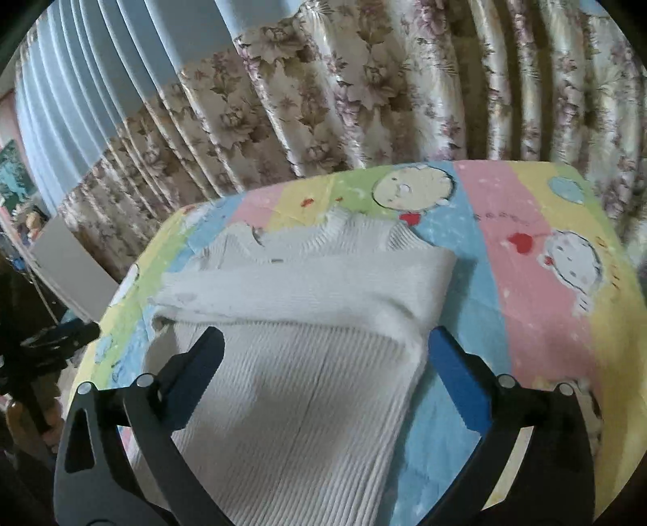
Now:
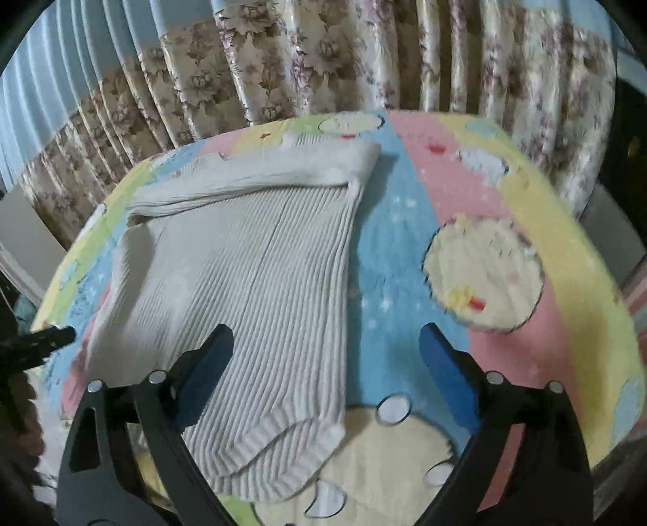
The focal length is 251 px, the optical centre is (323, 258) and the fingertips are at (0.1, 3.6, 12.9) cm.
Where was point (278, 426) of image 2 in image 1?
out of view
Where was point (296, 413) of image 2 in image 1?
out of view
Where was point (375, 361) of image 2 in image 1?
out of view
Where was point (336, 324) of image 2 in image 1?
out of view
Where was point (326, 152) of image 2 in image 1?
[382, 270]
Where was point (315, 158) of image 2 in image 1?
[367, 281]
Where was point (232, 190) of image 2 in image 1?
[262, 319]
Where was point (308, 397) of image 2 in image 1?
out of view
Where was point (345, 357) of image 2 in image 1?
out of view
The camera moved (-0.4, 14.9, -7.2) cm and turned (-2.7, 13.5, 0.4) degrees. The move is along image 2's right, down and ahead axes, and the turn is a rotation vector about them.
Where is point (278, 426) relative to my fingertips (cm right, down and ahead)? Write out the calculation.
Same point in image 1: out of view, so can't triangulate
Depth ≈ 13.9 cm
Right of the camera ≈ -3.1 cm
Down from the camera ≈ 11.3 cm
From the fingertips = (right, down, depth) - fingertips = (-3.1, 11.3, 13.9) - (0.1, 3.6, 12.9) = (-3.2, 7.7, 1.0) cm
Would the fingertips close on that exact spot? no
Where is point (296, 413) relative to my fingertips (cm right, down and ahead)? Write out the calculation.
Same point in image 1: out of view, so can't triangulate
Depth ≈ 14.4 cm
Right of the camera ≈ -1.8 cm
Down from the camera ≈ 10.4 cm
From the fingertips = (right, down, depth) - fingertips = (-1.8, 10.4, 14.4) - (0.1, 3.6, 12.9) = (-1.9, 6.8, 1.5) cm
Would the fingertips close on that exact spot? no
